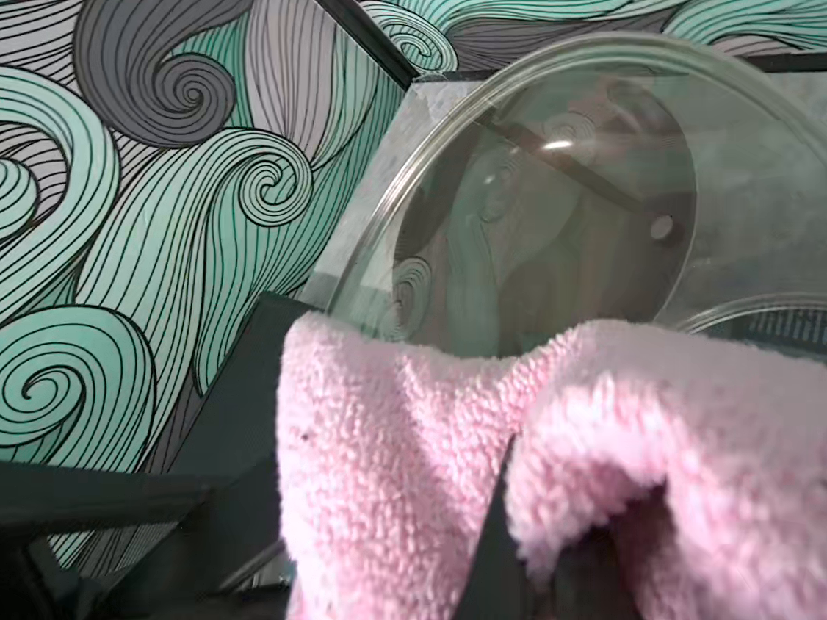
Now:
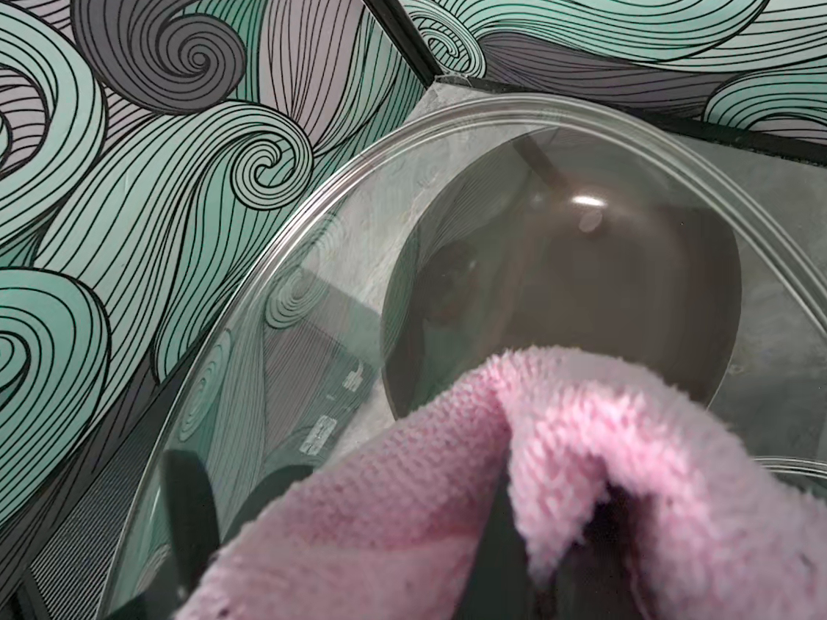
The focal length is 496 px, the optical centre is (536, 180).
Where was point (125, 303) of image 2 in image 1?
[161, 328]
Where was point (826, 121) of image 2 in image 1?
[763, 32]
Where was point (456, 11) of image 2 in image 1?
[420, 10]
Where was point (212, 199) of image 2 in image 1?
[225, 222]
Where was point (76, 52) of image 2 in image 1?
[83, 103]
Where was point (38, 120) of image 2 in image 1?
[60, 169]
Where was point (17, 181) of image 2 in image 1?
[50, 227]
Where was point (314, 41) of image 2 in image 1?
[295, 63]
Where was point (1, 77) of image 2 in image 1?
[22, 135]
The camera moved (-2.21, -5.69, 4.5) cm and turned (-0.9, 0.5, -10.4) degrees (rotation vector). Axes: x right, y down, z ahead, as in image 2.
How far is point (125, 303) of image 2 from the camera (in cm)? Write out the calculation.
Same point in image 1: (161, 328)
Lens distortion: small, but non-square pixels can throw off triangulation
Depth ≈ 55.3 cm
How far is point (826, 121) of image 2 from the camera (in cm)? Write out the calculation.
Same point in image 1: (763, 32)
Lens distortion: small, but non-square pixels can throw off triangulation
Depth ≈ 47.6 cm
